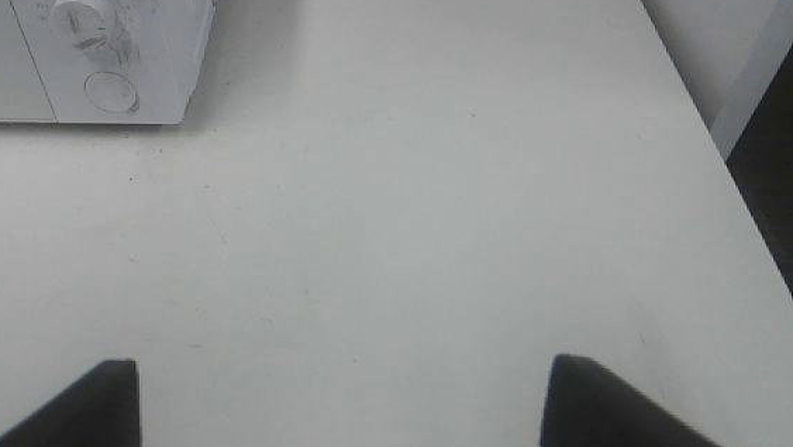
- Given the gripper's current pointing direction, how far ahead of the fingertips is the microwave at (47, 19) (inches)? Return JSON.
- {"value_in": 14.8}
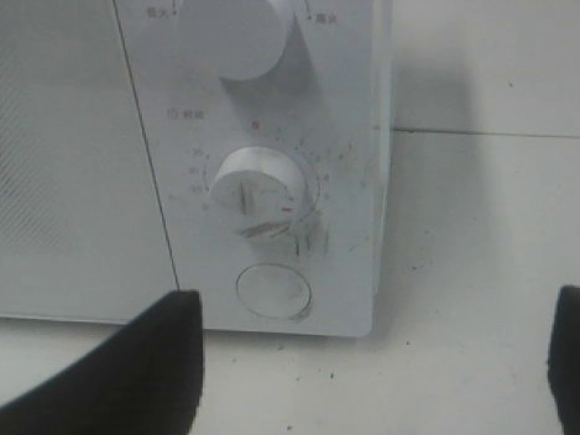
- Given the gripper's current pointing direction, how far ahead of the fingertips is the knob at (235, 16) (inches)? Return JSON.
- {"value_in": 4.3}
